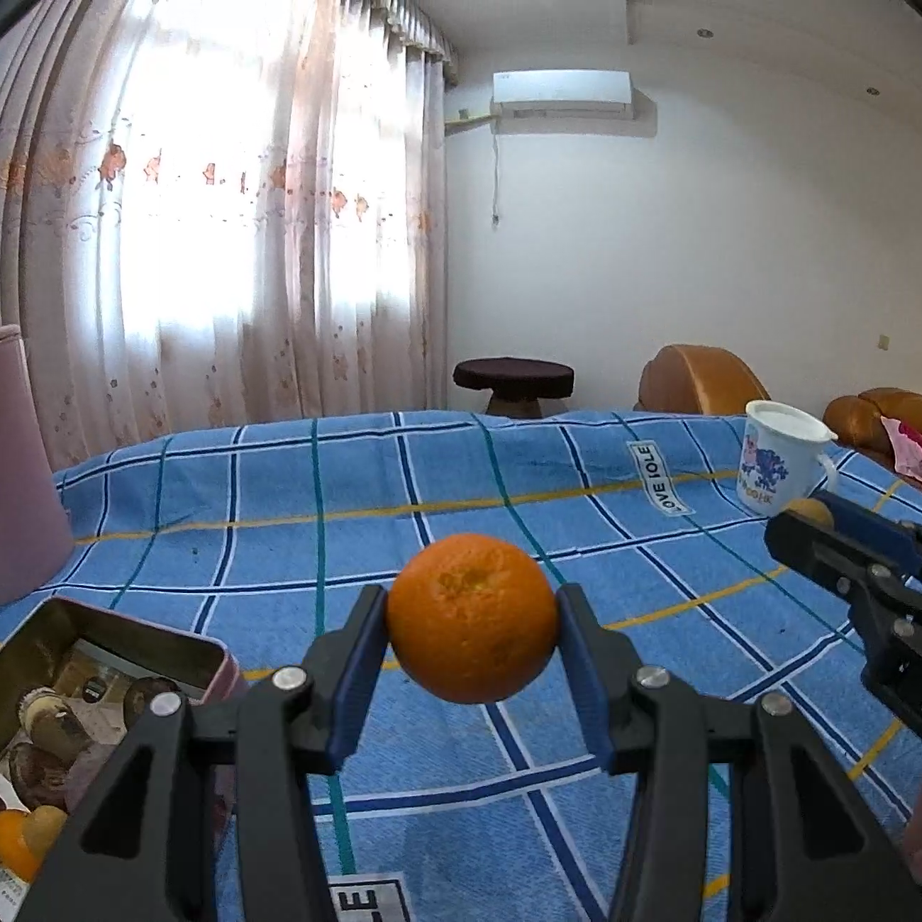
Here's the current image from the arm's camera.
[request] Measure the width of the orange from the image. Give it in cm. Roughly is fine. Don't use digits.
[reply] four centimetres
[request] Which one is closer up, the orange or the blue checked bench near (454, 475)?
[reply] the orange
